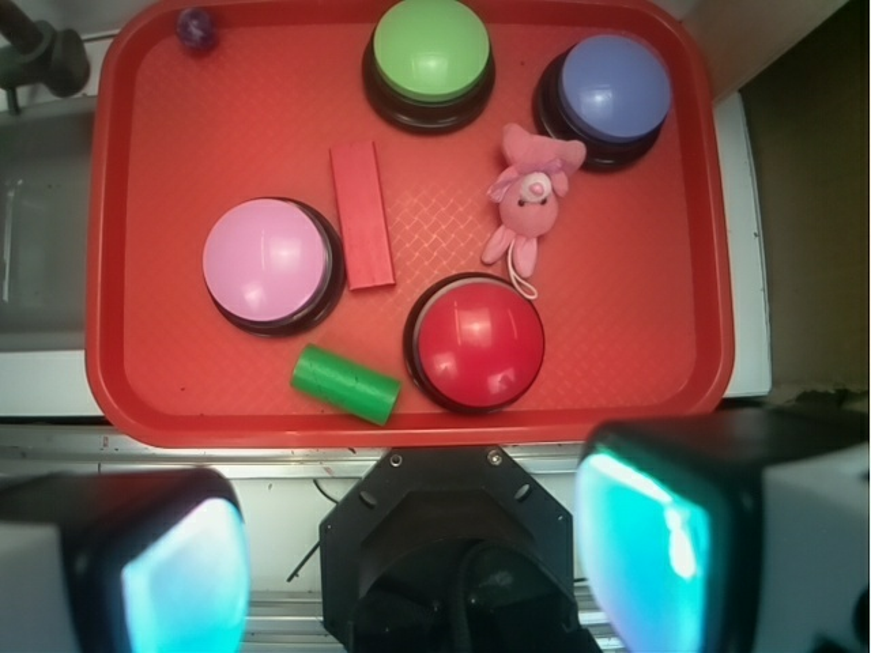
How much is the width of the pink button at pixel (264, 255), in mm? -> That'd be about 74 mm.
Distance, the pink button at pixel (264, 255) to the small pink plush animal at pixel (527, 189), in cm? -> roughly 15.8 cm
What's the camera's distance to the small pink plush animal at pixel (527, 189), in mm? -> I'd say 259 mm.
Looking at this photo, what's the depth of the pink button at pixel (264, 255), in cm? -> Roughly 26.3 cm.
